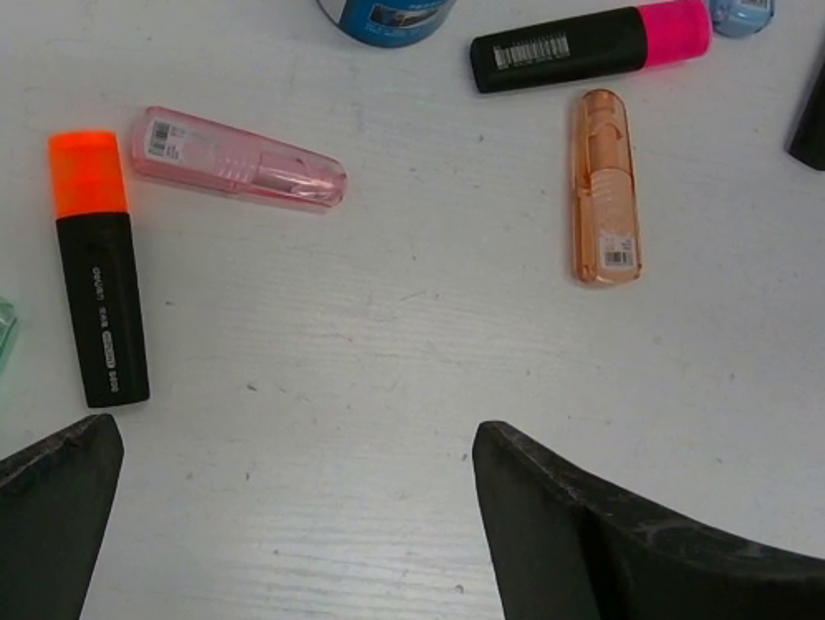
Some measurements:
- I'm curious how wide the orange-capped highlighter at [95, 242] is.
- About 0.026m across.
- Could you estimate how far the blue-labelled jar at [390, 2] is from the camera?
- Somewhere near 0.244m.
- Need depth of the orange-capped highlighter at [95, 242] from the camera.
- Somewhere near 0.242m.
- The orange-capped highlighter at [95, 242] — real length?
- About 0.105m.
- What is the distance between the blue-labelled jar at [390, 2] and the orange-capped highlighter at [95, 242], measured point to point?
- I'd say 0.143m.
